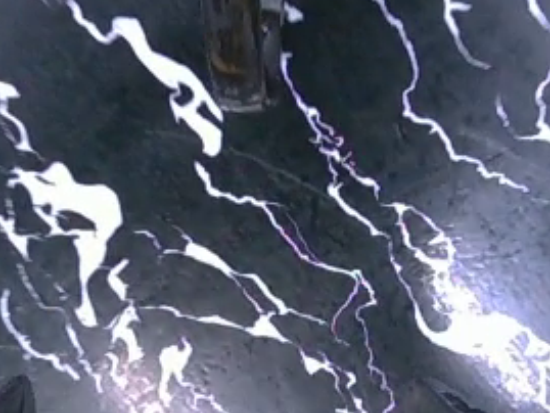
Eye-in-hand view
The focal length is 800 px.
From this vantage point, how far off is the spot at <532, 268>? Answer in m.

0.259 m

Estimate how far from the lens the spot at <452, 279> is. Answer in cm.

26.1 cm

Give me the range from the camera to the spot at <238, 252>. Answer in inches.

10.5 in

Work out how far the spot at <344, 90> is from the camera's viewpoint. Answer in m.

0.256 m

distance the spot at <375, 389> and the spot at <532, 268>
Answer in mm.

64 mm

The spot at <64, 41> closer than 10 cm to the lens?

no

